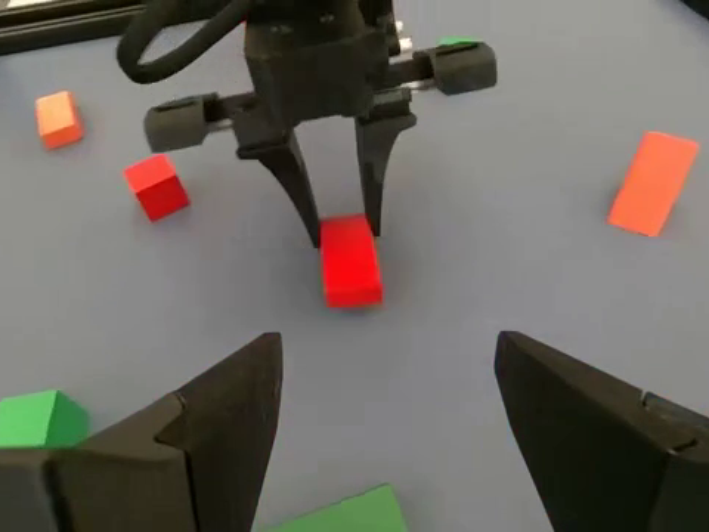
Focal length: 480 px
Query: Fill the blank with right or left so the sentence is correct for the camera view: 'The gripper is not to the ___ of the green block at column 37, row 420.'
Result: left
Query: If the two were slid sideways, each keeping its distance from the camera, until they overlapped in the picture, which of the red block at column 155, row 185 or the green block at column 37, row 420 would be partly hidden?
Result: the red block
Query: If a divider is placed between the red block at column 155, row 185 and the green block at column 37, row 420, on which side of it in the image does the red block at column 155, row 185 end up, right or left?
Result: right
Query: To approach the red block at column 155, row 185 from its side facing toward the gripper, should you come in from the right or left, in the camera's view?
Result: right
